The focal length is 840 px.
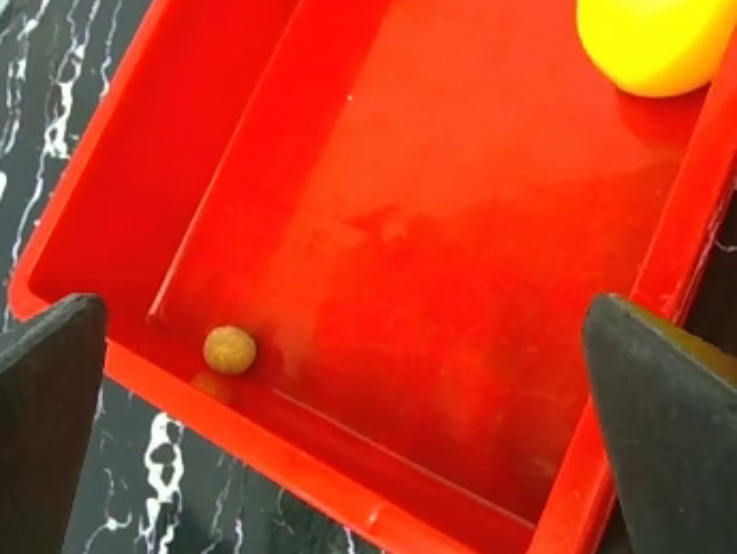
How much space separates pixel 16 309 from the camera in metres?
0.387

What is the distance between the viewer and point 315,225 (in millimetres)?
405

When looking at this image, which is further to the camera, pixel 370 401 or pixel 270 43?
pixel 270 43

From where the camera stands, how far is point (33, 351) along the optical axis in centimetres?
11.6

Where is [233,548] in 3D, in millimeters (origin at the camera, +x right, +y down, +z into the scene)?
(-60, 119, 379)

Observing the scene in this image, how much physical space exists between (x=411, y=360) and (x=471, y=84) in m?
0.130

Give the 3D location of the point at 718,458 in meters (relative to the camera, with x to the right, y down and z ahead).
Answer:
(0.040, 0.021, 0.099)

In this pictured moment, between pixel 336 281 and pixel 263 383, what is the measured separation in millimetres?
58

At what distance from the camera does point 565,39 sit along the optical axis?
0.364 m

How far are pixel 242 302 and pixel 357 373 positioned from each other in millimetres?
79

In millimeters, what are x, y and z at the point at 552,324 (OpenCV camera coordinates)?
(71, 18, 330)

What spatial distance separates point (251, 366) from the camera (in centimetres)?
39.8

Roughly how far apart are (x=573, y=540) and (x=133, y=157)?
0.281 metres

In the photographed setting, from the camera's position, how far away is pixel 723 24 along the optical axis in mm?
280

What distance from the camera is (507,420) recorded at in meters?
0.327

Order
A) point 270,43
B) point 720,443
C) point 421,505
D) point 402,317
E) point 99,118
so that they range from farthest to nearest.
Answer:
point 270,43, point 99,118, point 402,317, point 421,505, point 720,443

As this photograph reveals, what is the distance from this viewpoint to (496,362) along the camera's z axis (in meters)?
0.337

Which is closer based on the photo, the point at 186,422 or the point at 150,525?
the point at 186,422

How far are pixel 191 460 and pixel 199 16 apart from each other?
0.723 feet

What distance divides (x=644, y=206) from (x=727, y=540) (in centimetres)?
24.3

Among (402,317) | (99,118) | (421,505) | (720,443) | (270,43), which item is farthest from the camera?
(270,43)

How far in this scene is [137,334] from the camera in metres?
0.399

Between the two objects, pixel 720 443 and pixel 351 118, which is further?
pixel 351 118
